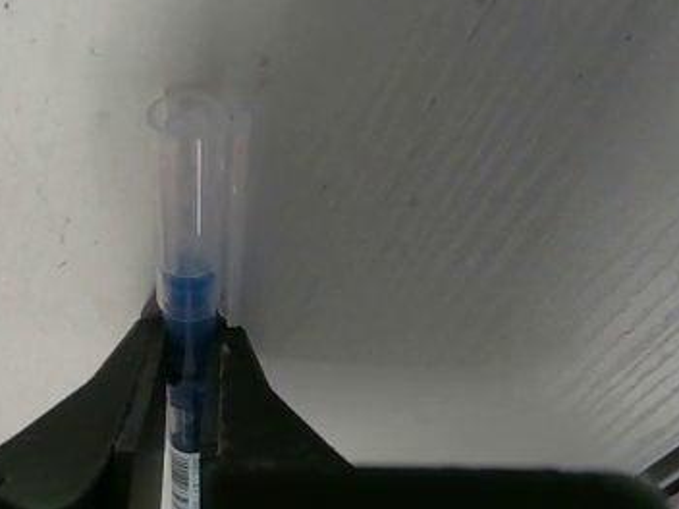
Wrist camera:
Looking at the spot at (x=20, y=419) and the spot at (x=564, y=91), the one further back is the spot at (x=20, y=419).
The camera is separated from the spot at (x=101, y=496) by 2.6 in.
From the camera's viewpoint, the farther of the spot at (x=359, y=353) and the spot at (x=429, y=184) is the spot at (x=359, y=353).
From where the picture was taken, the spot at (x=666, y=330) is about 5.9 in away.
